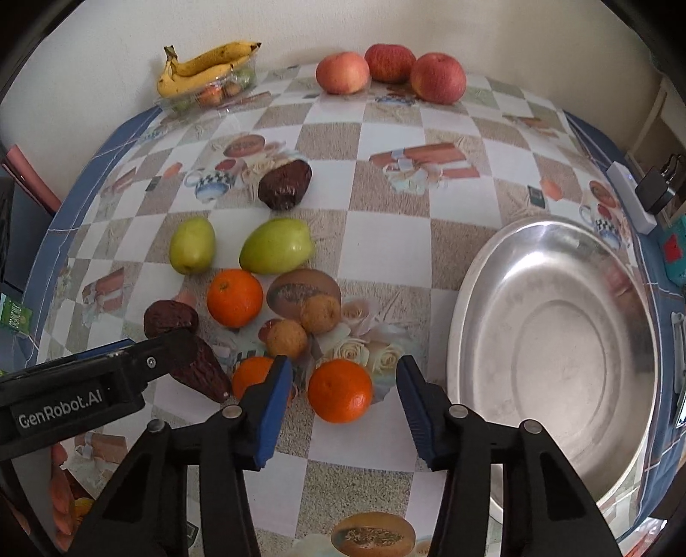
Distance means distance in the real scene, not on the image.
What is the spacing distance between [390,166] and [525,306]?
0.528ft

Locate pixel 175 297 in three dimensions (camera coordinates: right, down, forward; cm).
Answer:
(-13.7, 0.2, 18.6)

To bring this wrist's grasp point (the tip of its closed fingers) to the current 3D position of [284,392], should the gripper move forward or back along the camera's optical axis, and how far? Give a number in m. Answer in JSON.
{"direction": "back", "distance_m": 0.029}

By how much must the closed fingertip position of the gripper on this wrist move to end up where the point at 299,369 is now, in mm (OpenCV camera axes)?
(-27, 10, 29)

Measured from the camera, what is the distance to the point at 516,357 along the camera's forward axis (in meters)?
0.15

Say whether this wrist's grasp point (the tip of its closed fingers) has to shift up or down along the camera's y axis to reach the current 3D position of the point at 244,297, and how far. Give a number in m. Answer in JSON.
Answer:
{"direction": "up", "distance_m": 0.035}

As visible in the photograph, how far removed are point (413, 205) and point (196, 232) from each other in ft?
0.55

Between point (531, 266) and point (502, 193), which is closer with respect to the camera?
point (531, 266)

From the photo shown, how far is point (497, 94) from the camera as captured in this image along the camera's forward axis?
267mm

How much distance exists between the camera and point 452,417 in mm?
73

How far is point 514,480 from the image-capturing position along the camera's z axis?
0.05 m

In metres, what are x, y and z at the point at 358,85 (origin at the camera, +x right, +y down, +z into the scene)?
(0.022, -0.268, 0.259)

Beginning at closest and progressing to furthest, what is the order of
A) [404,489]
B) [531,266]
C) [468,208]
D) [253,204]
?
[404,489] → [531,266] → [468,208] → [253,204]

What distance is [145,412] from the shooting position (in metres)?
0.15

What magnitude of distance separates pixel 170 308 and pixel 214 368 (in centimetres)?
5.5

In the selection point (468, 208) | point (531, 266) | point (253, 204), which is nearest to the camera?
point (531, 266)

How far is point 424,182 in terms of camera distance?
20.3 centimetres

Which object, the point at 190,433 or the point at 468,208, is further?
the point at 468,208

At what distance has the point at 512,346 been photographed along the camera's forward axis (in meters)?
0.15

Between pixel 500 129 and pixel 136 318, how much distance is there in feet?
1.41

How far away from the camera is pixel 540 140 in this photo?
0.21 metres

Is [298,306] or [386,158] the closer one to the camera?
[298,306]

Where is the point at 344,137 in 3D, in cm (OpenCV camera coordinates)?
(0.2, -15.7, 23.0)

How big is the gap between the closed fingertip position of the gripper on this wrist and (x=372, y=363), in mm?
33

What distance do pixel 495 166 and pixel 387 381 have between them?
0.22m

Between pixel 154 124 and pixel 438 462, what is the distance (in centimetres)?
62.2

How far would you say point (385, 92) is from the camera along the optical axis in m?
0.28
